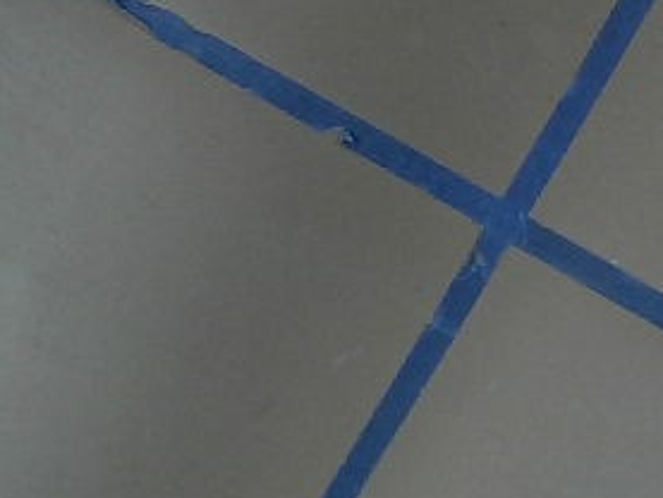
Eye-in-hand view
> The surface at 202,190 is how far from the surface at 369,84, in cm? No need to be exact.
6 cm
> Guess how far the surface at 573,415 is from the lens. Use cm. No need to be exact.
36 cm
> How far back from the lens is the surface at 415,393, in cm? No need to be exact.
36 cm
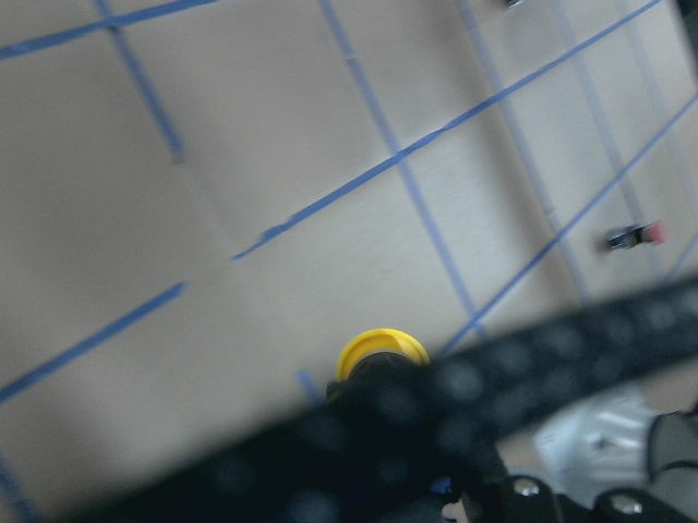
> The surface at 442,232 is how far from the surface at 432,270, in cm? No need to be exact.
6 cm
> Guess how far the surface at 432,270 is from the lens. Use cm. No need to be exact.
72 cm
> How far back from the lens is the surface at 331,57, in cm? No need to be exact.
64 cm
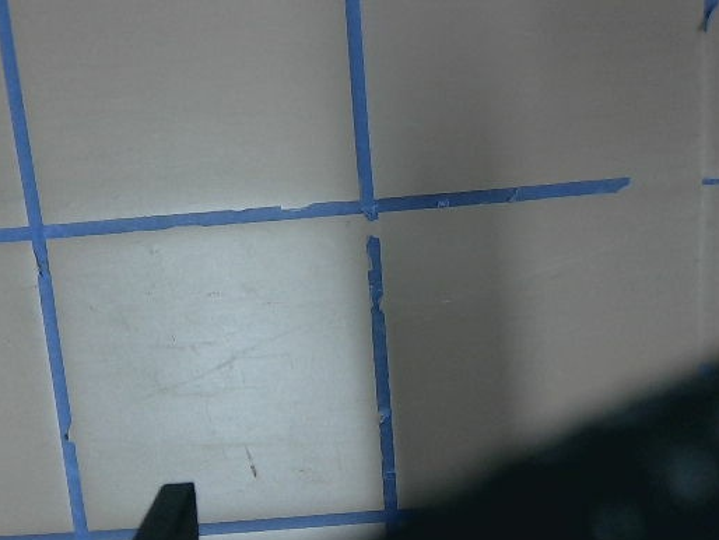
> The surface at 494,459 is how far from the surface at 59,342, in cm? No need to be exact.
34 cm
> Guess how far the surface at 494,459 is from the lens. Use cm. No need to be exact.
50 cm
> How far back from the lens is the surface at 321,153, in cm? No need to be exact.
45 cm
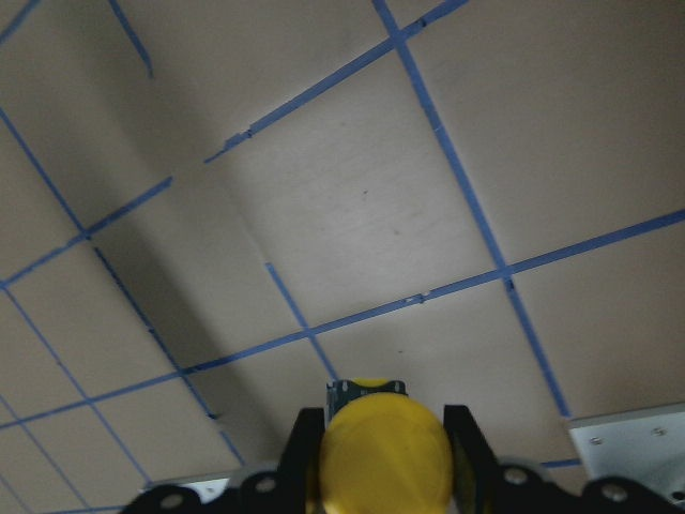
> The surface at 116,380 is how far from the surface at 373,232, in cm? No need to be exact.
53 cm
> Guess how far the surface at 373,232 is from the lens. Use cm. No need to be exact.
52 cm
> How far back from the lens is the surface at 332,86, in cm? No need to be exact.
46 cm
